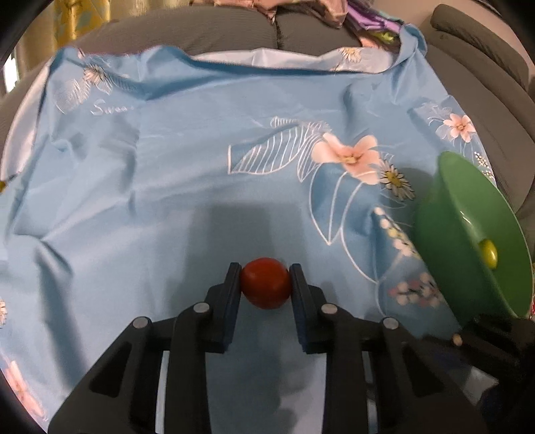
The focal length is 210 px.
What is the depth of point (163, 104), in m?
0.268
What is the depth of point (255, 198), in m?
0.168
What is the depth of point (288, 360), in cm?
10.7
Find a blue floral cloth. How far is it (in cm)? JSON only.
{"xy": [200, 160], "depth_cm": 15.6}
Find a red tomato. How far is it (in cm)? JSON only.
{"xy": [265, 283], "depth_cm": 10.0}
